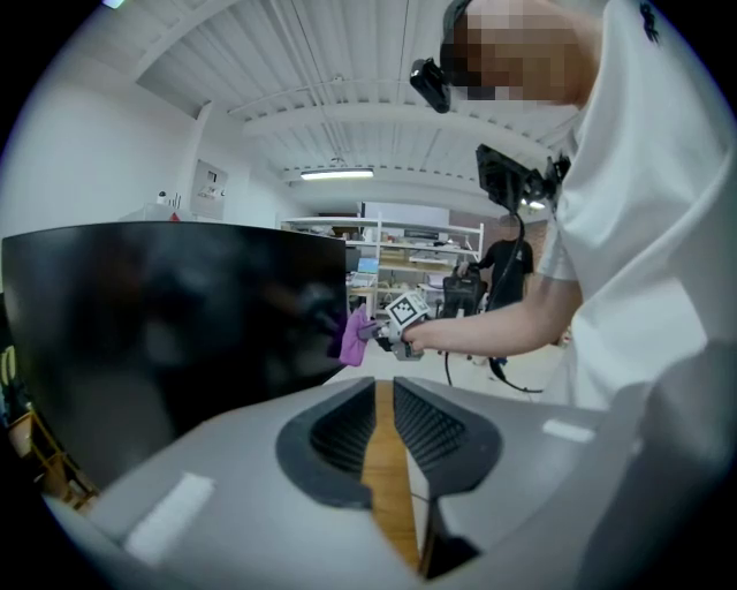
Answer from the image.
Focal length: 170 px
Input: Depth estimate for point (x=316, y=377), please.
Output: 0.35 m
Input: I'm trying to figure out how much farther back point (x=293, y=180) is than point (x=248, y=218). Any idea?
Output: 0.71 m
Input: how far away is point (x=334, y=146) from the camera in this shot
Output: 2.01 m
